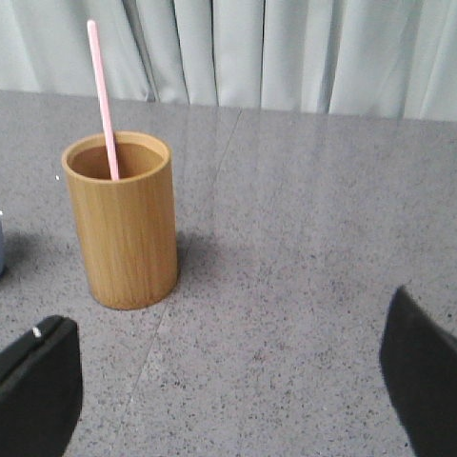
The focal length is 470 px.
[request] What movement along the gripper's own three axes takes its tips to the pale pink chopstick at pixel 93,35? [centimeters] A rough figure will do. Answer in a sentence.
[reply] Move the gripper 9 cm to the left, 7 cm up and 26 cm forward.
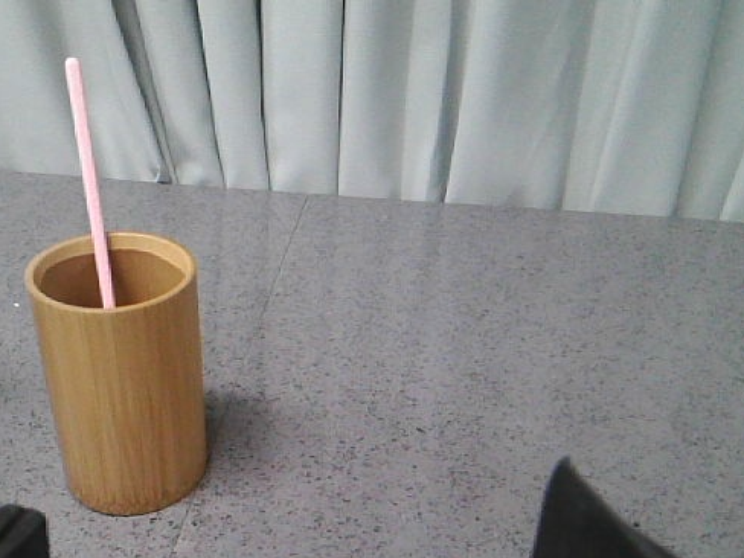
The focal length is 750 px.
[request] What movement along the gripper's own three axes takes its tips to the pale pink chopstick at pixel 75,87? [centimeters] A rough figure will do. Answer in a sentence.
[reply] Move the gripper 10 cm to the left, 6 cm up and 27 cm forward.
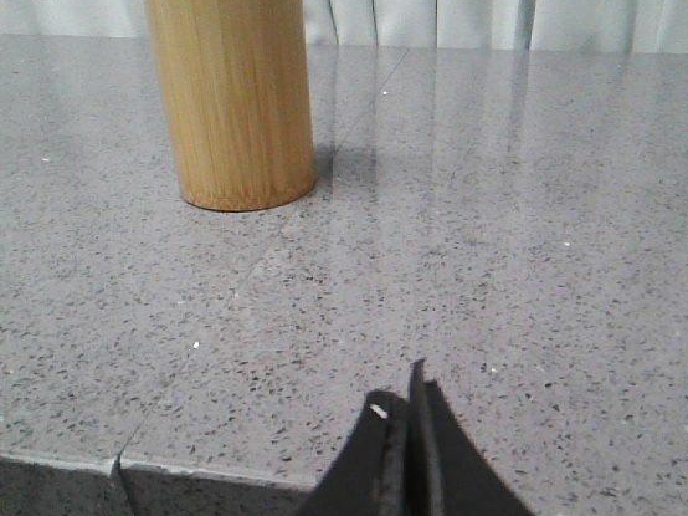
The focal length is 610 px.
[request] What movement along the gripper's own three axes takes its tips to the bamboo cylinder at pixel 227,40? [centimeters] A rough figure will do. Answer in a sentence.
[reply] Move the gripper 8 cm to the left, 7 cm up and 22 cm forward.
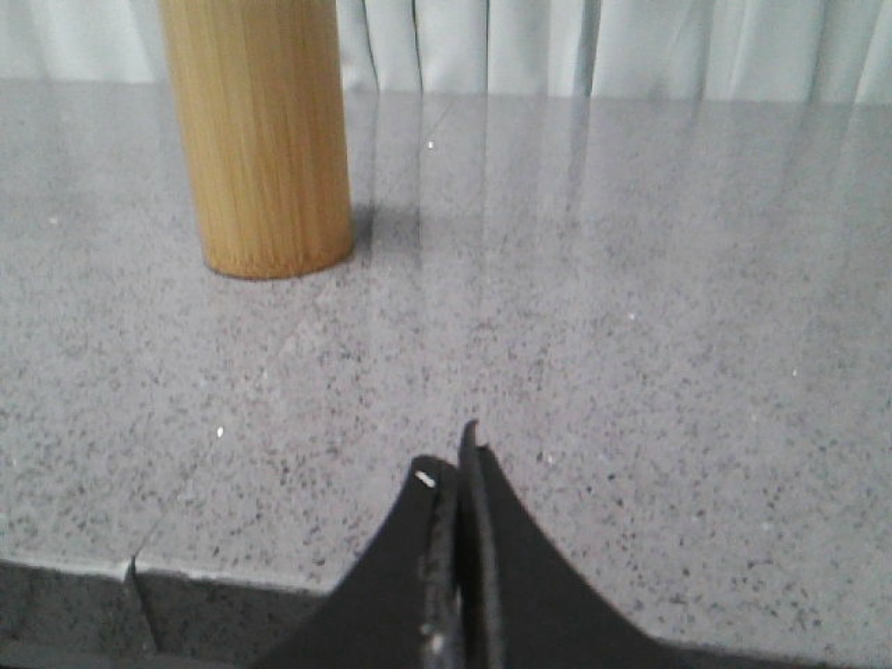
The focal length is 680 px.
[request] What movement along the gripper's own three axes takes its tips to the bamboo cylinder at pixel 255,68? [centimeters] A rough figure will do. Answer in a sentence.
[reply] Move the gripper 8 cm to the left, 7 cm up and 22 cm forward.
